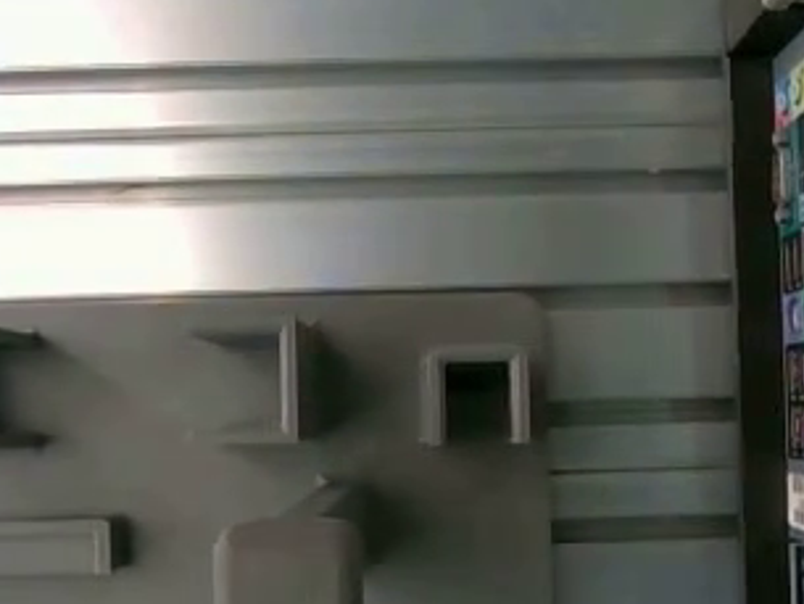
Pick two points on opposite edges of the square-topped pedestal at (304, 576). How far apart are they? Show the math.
Real span ~ 3.0 cm
Endpoints: (214, 576), (362, 576)
Span in pixels = 362 - 214 = 148 px
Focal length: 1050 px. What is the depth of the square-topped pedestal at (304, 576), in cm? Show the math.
Depth = focal length * real span / span in pixels = 1050 * 3.0 / 148 = 21.3 cm
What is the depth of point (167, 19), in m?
0.360
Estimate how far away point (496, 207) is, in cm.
35.9
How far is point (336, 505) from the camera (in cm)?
30.1
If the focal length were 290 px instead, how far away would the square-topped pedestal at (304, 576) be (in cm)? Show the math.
Depth = focal length * real span / span in pixels = 290 * 3.0 / 148 = 5.9 cm
